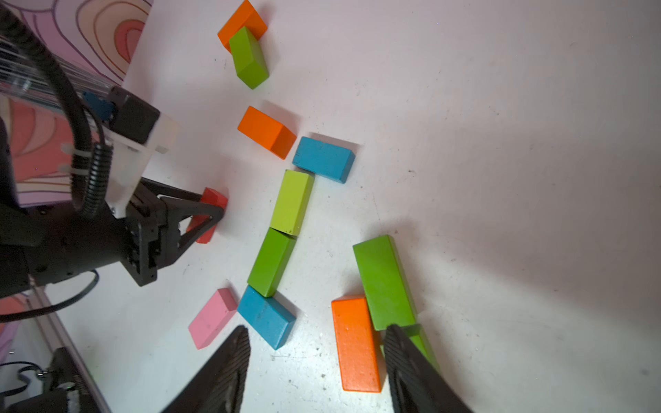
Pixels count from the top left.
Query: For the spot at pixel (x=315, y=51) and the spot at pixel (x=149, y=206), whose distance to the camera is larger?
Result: spot at pixel (x=315, y=51)
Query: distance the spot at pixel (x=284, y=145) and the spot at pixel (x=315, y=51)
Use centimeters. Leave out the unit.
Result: 11.8
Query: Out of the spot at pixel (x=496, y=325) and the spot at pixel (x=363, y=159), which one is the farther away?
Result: spot at pixel (x=363, y=159)
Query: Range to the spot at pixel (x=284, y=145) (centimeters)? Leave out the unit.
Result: 25.6
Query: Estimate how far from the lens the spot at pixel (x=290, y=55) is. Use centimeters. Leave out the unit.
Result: 29.4
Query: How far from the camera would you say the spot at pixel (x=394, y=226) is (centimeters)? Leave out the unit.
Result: 20.3
